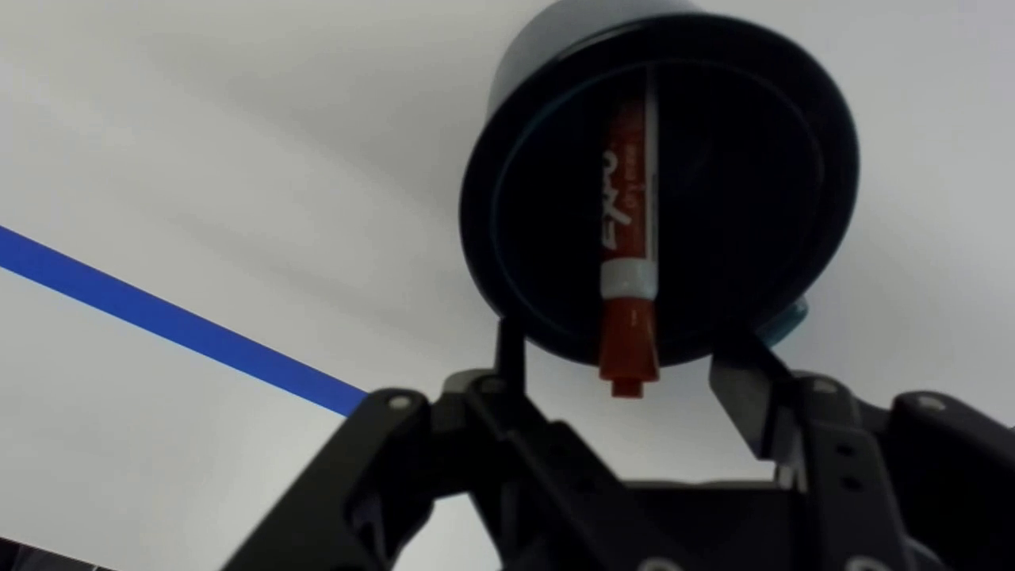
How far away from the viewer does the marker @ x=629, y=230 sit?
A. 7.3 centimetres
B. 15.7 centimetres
B.
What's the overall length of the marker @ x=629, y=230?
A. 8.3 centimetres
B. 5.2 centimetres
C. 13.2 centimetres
A.
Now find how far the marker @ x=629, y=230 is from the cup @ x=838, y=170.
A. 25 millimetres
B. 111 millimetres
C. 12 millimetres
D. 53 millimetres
D.
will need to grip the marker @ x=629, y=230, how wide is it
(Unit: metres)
0.015 metres
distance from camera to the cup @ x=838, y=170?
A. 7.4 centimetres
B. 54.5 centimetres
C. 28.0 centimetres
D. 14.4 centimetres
D.
